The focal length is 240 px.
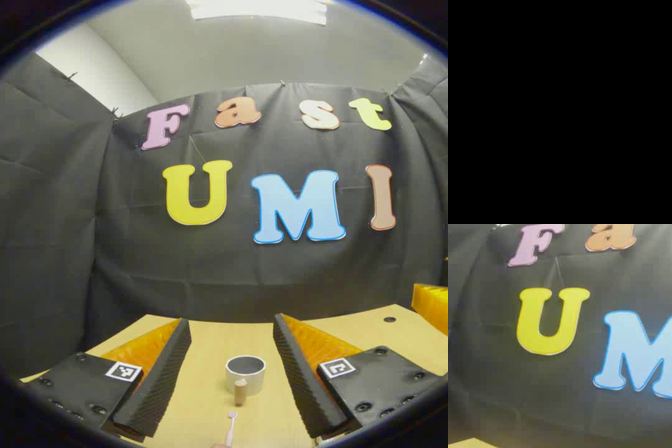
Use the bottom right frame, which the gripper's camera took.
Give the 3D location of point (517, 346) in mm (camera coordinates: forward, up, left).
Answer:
(992, -49, 185)

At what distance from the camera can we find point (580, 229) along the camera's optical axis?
113.8 centimetres

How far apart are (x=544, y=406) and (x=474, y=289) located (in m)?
0.88

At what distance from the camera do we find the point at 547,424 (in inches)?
31.16

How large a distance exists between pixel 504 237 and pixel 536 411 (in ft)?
4.02

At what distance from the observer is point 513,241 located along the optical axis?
132.4 centimetres

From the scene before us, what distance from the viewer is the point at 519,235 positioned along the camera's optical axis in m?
1.33

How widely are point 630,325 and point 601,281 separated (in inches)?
10.60

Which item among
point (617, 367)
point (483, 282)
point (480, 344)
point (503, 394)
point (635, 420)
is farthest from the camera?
point (483, 282)

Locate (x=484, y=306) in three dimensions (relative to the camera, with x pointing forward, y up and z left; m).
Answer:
(1.197, 0.187, 0.409)

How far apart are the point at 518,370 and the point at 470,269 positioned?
851 mm

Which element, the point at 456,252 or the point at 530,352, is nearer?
the point at 530,352

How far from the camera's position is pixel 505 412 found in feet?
2.90

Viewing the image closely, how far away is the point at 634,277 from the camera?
0.87 meters

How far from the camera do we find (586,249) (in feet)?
3.46

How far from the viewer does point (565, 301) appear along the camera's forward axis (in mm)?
974

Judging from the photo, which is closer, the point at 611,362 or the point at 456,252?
the point at 611,362

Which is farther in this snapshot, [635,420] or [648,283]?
[648,283]

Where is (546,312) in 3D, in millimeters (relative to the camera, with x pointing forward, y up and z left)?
(1001, 114, 58)

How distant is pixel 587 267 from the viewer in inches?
39.36

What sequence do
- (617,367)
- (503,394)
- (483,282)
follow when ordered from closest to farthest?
(617,367)
(503,394)
(483,282)

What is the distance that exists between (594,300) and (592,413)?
0.49 metres

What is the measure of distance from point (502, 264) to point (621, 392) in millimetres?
1043
